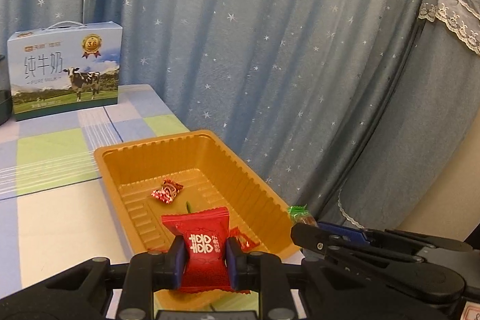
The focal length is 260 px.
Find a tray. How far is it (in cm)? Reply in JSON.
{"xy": [214, 179], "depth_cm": 45.2}
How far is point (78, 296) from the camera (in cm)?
6.4
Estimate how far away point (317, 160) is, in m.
1.093
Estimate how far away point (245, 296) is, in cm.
30.2
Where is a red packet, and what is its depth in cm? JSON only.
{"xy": [205, 231], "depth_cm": 15.4}
